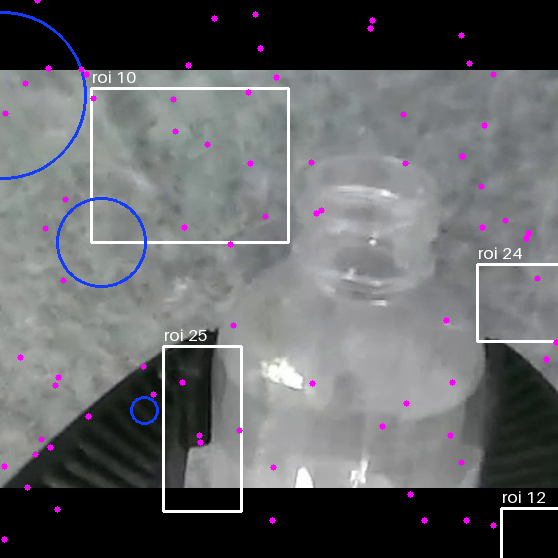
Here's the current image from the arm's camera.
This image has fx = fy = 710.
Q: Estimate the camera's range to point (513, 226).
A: 12.2 centimeters
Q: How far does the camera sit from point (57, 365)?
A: 14.1 centimeters
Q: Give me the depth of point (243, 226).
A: 12.4 centimeters
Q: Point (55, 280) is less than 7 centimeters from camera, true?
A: No
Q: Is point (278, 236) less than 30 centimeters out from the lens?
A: Yes
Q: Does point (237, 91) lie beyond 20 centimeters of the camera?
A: No
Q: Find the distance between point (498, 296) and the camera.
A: 12.8 centimeters
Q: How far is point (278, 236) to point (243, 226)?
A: 0.7 centimeters
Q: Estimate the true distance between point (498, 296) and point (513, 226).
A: 1.4 centimeters
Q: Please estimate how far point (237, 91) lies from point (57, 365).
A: 6.6 centimeters
